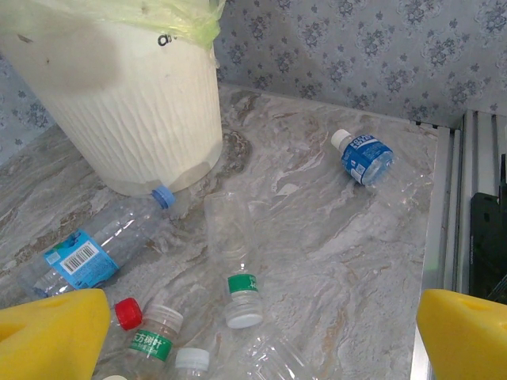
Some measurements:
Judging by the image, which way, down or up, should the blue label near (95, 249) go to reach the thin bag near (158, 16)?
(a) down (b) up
b

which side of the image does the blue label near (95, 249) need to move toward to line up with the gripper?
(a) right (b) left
a

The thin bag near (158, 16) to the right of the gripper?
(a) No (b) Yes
a

